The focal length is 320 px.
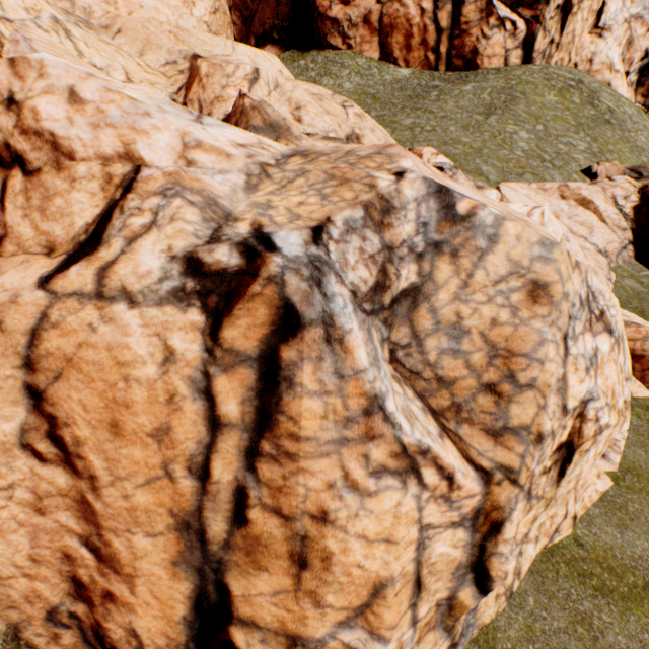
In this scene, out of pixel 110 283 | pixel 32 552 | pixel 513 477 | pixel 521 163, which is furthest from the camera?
pixel 521 163

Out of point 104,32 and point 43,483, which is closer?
point 43,483

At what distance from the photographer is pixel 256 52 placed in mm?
23250

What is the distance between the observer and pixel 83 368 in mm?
4582

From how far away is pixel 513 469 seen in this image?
16.2 ft

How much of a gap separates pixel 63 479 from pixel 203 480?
240 centimetres

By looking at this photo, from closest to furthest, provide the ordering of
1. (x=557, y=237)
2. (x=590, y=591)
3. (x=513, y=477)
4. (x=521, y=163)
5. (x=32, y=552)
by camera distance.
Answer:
(x=513, y=477)
(x=32, y=552)
(x=590, y=591)
(x=557, y=237)
(x=521, y=163)

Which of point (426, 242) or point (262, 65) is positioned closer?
point (426, 242)

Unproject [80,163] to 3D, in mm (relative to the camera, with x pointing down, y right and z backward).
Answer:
(-2600, -3946, -5250)

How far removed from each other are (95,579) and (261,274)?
228 inches

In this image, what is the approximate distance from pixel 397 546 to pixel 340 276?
3.92 m

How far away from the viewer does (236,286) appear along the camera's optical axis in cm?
432

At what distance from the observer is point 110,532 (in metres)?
5.09

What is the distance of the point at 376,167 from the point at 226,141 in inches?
112

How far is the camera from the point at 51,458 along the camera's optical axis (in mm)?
4969

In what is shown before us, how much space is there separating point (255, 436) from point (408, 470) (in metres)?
2.18

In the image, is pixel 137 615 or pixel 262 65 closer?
pixel 137 615

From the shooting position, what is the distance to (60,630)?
18.9 feet

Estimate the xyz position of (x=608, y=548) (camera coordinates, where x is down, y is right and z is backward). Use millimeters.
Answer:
(5198, 6612, -7543)

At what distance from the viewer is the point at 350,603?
4789mm

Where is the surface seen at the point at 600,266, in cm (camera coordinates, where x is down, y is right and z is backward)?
(-300, 1420, -1667)

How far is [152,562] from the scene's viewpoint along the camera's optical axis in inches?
199

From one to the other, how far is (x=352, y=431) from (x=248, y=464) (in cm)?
156
